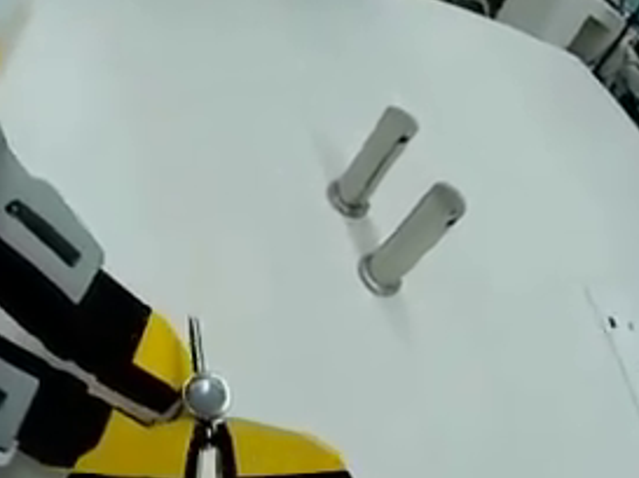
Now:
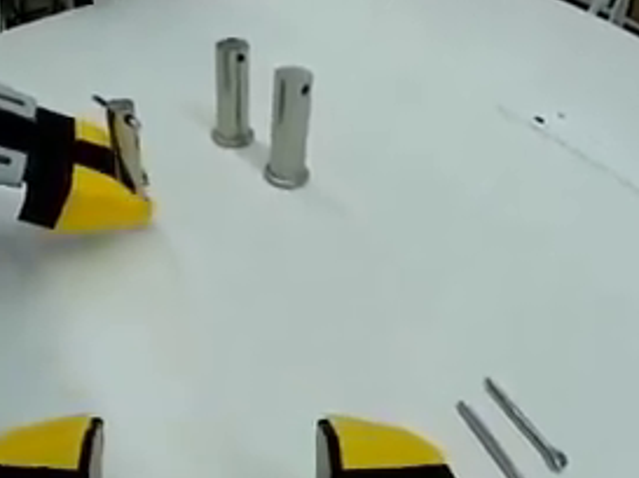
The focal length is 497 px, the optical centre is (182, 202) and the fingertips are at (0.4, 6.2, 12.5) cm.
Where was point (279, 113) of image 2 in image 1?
[411, 219]
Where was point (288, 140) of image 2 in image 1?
[403, 250]
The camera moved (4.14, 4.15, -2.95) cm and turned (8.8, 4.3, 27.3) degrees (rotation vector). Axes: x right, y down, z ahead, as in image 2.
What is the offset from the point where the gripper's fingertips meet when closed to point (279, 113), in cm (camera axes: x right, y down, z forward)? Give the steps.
Same point in image 1: (411, 219)
Lens distortion: too large to triangulate
Estimated depth ≈ 24.7 cm
Right of the camera ≈ 5.0 cm
Down from the camera ≈ -4.5 cm
Offset = (right, down, depth) − fingertips = (5.0, -4.5, 24.7) − (0.4, 6.2, 12.5) = (4.6, -10.7, 12.2) cm
If I closed now, would that point be between the fingertips? no
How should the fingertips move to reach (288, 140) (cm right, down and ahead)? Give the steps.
Same point in image 1: (403, 250)
Lens distortion: too large to triangulate
Estimated depth ≈ 25.4 cm
Right of the camera = (x − centre x) × depth / focal length = (288 − 182) × 25.4 / 497 = 5.4 cm
Down from the camera = (y − centre y) × depth / focal length = (140 − 202) × 25.4 / 497 = -3.2 cm
Offset = (right, down, depth) − fingertips = (5.4, -3.2, 25.4) − (0.4, 6.2, 12.5) = (5.0, -9.4, 12.9) cm
If I closed now, would that point be between the fingertips? no
